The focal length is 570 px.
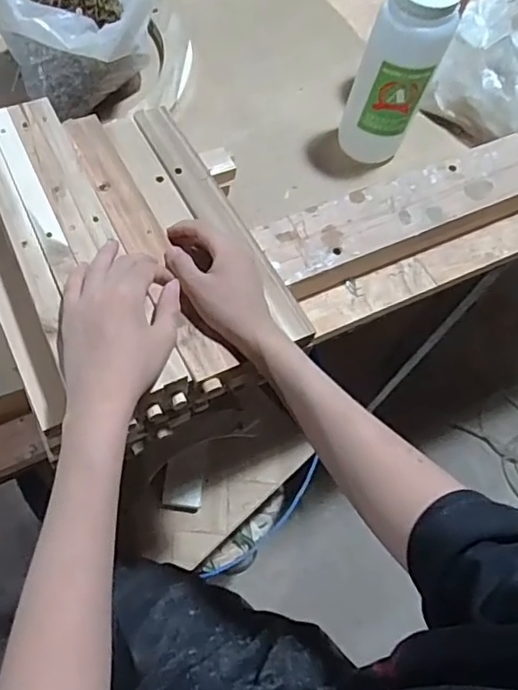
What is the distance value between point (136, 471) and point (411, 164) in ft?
1.88

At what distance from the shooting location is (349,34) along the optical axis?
2.845 feet

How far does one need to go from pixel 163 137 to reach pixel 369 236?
25.3 cm

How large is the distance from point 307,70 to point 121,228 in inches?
18.27

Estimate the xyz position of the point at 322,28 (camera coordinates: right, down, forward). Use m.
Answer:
(0.088, -0.482, 0.871)

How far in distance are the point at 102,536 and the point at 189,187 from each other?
370 mm

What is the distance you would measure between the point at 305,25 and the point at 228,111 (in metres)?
0.23

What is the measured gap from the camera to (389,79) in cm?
66.1

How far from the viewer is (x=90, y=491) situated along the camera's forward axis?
32.3 centimetres

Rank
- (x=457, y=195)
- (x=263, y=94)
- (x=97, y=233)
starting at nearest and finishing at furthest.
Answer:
(x=97, y=233) < (x=457, y=195) < (x=263, y=94)

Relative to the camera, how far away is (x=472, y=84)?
0.78 m

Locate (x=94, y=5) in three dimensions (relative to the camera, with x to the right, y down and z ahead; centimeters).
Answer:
(-22.9, -46.5, 73.2)

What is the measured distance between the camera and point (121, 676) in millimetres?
588

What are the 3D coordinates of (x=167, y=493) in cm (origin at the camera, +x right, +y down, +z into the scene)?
(-14.7, 22.5, 85.9)

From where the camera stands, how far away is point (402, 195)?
69.6 centimetres

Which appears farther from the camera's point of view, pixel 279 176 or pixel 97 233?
pixel 279 176

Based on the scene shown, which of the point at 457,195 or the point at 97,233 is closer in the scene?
the point at 97,233

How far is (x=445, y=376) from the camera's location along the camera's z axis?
1534mm

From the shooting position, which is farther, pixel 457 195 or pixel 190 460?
pixel 190 460

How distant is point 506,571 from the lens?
0.32 metres

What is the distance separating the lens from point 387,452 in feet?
1.34

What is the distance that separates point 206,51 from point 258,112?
0.13 metres

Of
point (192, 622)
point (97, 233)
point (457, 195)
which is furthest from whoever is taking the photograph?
point (457, 195)
